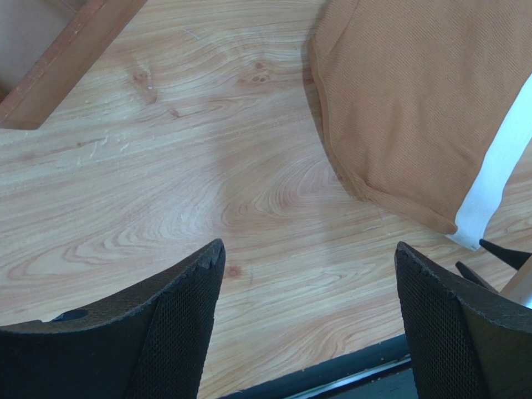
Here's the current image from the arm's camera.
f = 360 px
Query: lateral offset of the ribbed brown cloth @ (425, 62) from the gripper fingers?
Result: Estimate: 0.102 m to the right.
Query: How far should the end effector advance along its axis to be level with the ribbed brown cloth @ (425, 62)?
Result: That'd be 0.224 m.
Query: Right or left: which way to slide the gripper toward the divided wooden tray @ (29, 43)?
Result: Left!
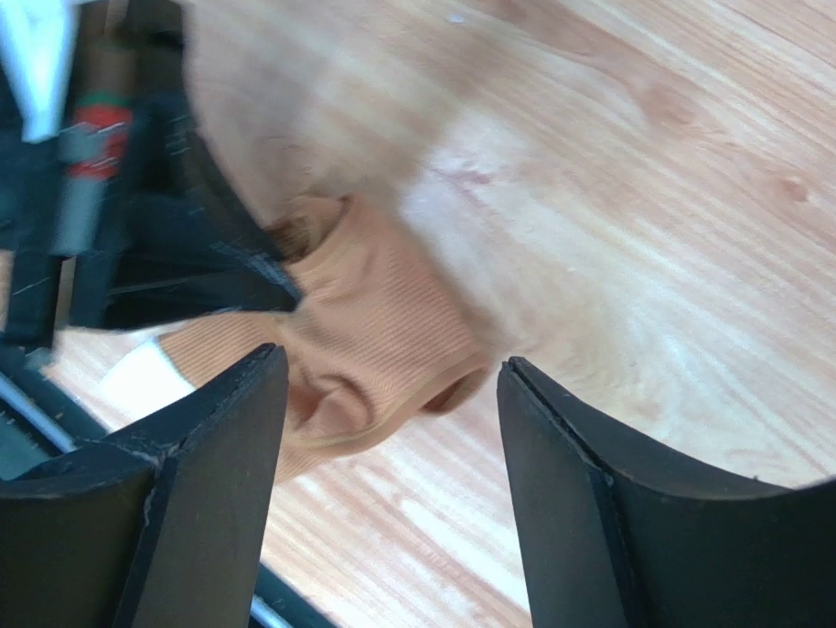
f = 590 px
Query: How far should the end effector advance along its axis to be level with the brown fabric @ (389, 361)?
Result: That'd be 0.042 m.
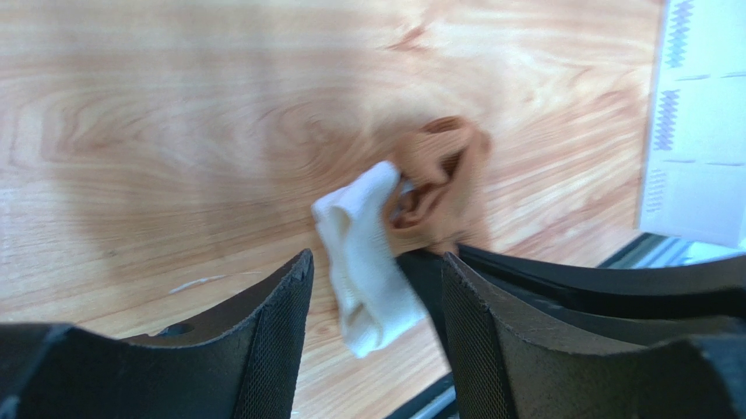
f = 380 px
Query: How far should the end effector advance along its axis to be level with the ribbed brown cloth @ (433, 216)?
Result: That'd be 0.015 m.
